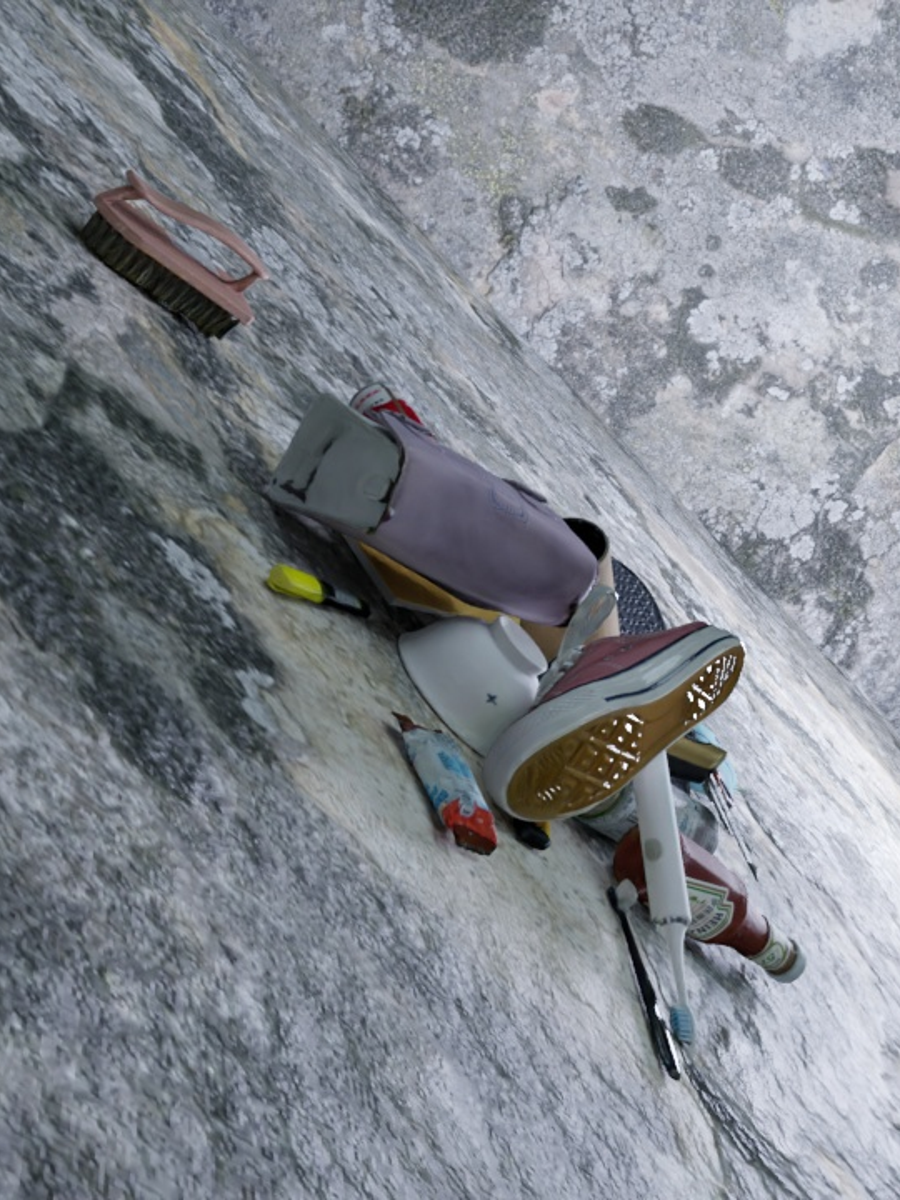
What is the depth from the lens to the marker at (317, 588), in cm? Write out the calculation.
Opposite edges: (267, 574), (370, 609)
Real size parallel to the image plane ≈ 6.9 cm
Apparent size = √((370 − 267)² + (609 − 574)²) = 109 px
Focal length ≈ 1530 px
Depth = focal length × real size / apparent size = 1530 × 6.9 / 109 = 96.9 cm
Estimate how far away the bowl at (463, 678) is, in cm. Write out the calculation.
Opposite edges: (403, 633), (502, 732)
Real size parallel to the image plane ≈ 9.7 cm
Apparent size = √((502 − 403)² + (732 − 633)²) = 140 px
Depth = focal length × real size / apparent size = 1530 × 9.7 / 140 = 106.0 cm
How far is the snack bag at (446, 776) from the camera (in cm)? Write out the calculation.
Opposite edges: (406, 715), (472, 852)
Real size parallel to the image plane ≈ 8.9 cm
Apparent size = √((472 − 406)² + (852 − 715)²) = 152 px
Depth = focal length × real size / apparent size = 1530 × 8.9 / 152 = 89.6 cm
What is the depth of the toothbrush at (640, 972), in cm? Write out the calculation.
Opposite edges: (614, 888), (675, 1079)
Real size parallel to the image plane ≈ 12.6 cm
Apparent size = √((675 − 614)² + (1079 − 888)²) = 201 px
Depth = focal length × real size / apparent size = 1530 × 12.6 / 201 = 95.9 cm
